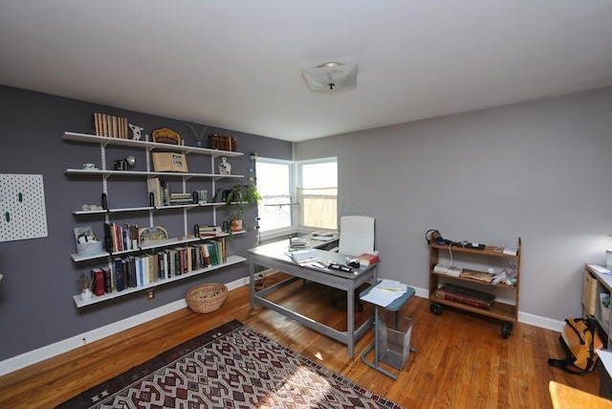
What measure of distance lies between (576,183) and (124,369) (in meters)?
4.42

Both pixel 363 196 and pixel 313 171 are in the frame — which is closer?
pixel 363 196

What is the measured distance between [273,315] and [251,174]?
2101mm

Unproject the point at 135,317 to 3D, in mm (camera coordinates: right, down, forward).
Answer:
(-1895, 1253, 2697)

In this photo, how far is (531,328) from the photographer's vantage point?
254 centimetres

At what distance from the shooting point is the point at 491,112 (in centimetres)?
268

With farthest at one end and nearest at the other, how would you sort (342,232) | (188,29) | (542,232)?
(342,232), (542,232), (188,29)

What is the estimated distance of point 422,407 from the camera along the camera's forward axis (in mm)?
1661

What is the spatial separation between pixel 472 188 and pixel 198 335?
11.3 ft

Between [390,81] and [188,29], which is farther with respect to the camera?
[390,81]

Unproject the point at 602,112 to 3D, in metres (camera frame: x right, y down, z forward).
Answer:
(2.68, -0.83, 2.20)

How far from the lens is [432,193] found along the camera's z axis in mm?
3121

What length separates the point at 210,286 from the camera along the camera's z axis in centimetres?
321

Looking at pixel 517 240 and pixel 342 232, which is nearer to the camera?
pixel 517 240

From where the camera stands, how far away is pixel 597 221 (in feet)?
7.41

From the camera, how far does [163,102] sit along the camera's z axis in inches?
95.3

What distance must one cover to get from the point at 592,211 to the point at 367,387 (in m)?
2.61

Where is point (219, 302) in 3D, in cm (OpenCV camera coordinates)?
(-106, 120, 298)

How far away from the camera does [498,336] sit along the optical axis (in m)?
2.40

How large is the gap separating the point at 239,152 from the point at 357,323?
274 cm

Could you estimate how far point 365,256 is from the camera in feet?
8.46

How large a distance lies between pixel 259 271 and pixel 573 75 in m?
4.13

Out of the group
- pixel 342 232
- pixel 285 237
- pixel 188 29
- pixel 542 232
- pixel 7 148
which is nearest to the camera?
pixel 188 29
